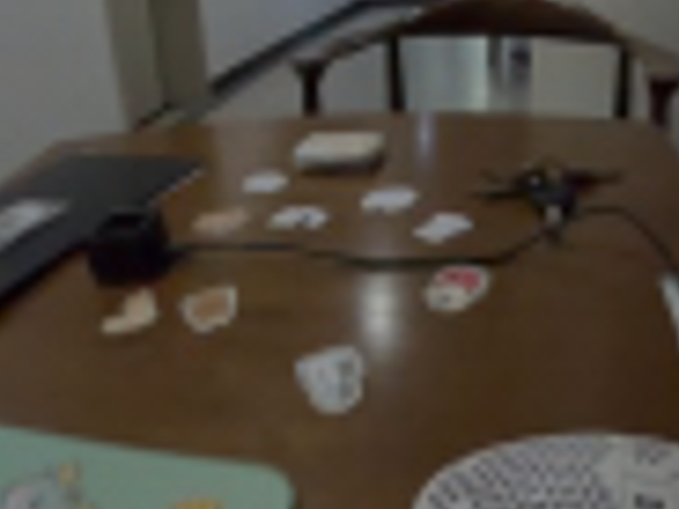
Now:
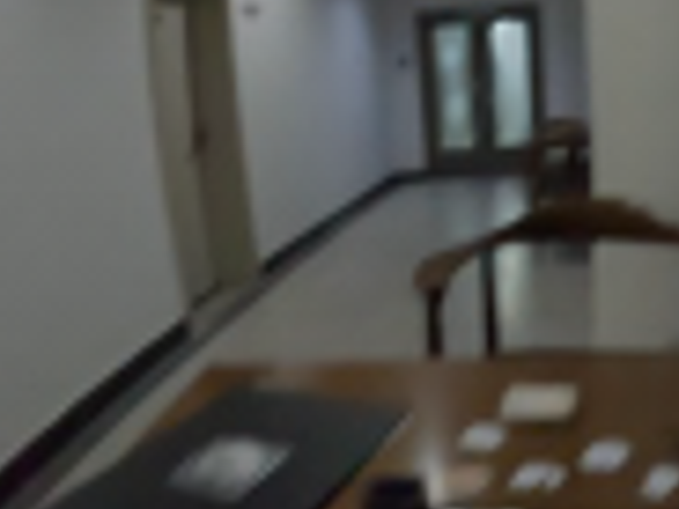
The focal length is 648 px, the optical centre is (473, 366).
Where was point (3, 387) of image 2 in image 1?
out of view
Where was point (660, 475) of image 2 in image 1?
[445, 221]
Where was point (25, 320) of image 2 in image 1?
out of view
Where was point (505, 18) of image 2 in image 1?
out of view
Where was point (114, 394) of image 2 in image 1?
hidden
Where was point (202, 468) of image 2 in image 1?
out of view
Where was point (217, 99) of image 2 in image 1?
out of view
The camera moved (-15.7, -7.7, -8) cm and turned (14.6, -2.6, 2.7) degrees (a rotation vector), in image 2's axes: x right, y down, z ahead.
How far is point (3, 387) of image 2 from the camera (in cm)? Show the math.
Match in image 1: out of view, so can't triangulate
Estimated depth ≈ 175.6 cm
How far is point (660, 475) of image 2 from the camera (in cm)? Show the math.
Match in image 1: (445, 221)
Lens distortion: too large to triangulate
Estimated depth ≈ 51.6 cm
